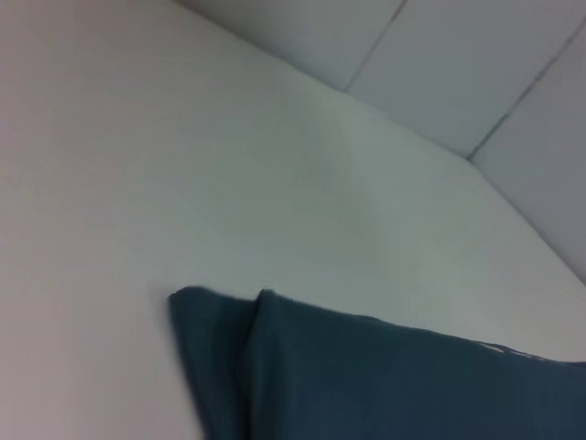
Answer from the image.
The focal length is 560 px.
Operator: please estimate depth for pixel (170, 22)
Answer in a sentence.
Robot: The depth of pixel (170, 22) is 0.779 m.
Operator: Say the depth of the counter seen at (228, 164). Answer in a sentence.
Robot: The depth of the counter seen at (228, 164) is 0.525 m.
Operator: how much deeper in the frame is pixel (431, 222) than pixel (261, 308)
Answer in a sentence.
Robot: With pixel (261, 308) set to zero depth, pixel (431, 222) sits at 0.388 m.
